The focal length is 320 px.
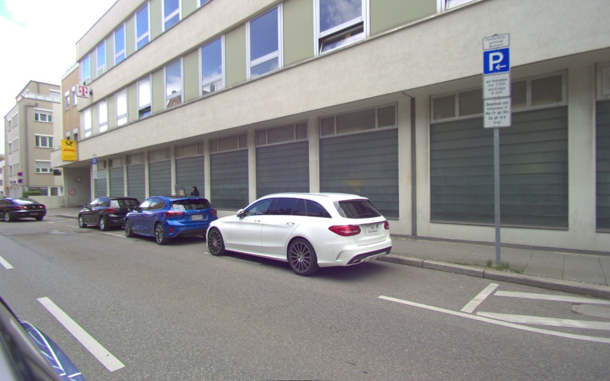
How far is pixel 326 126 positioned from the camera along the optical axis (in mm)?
11412

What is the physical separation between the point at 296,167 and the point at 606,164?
839 cm

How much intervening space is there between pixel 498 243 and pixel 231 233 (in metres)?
6.31

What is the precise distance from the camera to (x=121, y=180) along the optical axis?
2283 centimetres

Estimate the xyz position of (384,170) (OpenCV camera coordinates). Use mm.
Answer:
(2549, -576, 9601)

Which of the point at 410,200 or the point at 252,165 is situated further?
the point at 252,165

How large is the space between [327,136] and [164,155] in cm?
1186

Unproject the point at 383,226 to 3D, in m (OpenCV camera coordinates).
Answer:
(1.52, 0.66, 5.78)

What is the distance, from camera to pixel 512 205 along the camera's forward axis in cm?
752

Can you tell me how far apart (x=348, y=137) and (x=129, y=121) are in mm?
15754

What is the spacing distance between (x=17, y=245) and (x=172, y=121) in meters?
8.32

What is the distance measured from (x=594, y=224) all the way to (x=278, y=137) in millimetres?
9469

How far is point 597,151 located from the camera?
648 centimetres

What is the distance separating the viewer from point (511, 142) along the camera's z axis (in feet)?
24.6

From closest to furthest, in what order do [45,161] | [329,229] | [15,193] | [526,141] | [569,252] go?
[329,229] < [569,252] < [526,141] < [45,161] < [15,193]

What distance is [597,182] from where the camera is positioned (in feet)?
21.3

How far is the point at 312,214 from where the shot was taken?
5.57 meters

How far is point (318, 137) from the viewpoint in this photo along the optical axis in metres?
11.1

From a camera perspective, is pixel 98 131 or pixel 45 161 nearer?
pixel 98 131

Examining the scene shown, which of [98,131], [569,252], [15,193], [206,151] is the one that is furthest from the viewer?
[15,193]

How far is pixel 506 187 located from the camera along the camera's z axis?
299 inches

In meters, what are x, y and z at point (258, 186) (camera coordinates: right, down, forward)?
(-1.75, -0.12, 13.31)

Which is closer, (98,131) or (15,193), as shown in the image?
(98,131)
